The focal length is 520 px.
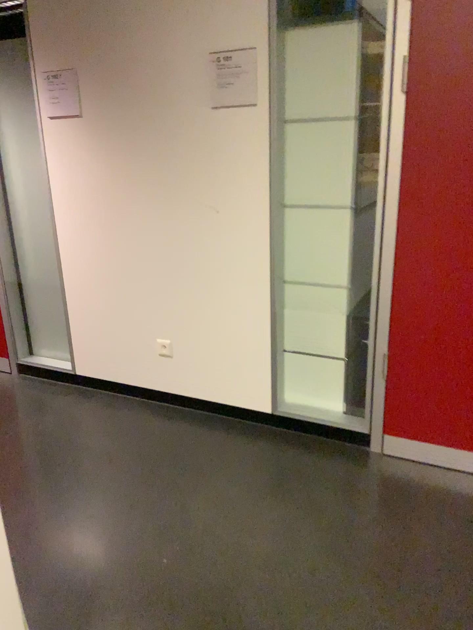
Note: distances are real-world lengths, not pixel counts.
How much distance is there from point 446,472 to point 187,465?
3.63 ft

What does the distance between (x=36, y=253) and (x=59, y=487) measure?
1.47 m

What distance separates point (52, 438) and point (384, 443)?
1.57 meters

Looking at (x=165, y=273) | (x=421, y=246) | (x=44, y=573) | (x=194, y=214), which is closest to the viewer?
(x=44, y=573)

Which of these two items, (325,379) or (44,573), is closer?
(44,573)

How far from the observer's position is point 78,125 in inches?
101

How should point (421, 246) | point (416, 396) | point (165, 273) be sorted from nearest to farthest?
point (421, 246) → point (416, 396) → point (165, 273)

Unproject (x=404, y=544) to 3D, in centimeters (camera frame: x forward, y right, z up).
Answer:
(183, 59, -82)

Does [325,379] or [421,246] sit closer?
[421,246]

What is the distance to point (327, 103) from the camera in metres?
2.13

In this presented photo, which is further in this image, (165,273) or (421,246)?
(165,273)

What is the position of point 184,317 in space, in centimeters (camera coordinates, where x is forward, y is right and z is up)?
(262, -25, -5)

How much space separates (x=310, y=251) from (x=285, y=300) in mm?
264

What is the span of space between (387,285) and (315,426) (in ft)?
2.56

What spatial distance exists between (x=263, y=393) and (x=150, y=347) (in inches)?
26.2

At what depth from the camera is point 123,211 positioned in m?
2.60

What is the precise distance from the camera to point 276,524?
1936mm

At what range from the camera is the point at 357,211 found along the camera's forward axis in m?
2.20

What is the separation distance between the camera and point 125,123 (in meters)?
2.44

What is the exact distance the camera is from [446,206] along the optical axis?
1.94m

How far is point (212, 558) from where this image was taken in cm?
178

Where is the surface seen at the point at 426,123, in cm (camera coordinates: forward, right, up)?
(189, 69, 67)

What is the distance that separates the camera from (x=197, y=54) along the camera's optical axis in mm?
2197
